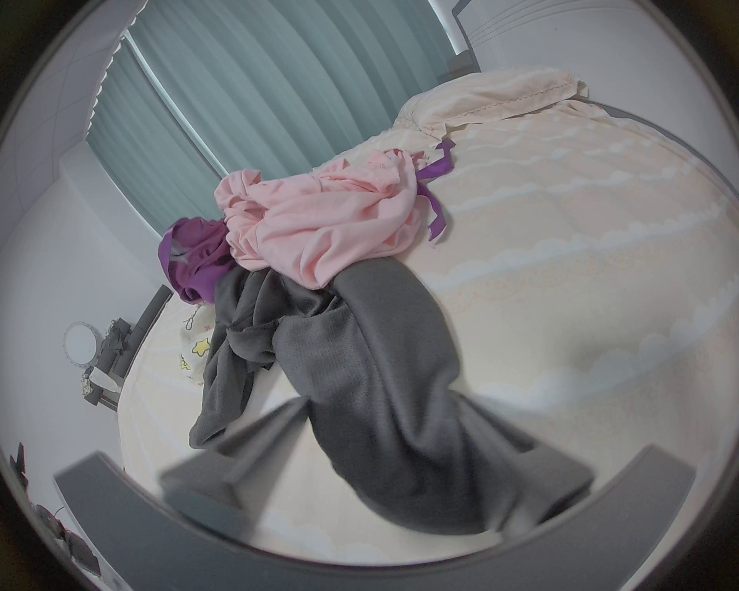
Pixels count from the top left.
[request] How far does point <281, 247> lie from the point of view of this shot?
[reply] About 14.8 centimetres from the camera.
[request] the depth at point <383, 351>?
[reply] Estimated at 9.2 centimetres.
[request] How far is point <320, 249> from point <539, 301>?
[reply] That's roughly 13.6 centimetres.
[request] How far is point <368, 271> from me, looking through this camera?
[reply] 12.6 centimetres from the camera.
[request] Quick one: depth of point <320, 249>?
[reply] Roughly 13.3 centimetres from the viewpoint.
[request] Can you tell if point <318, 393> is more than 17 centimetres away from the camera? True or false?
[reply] False.
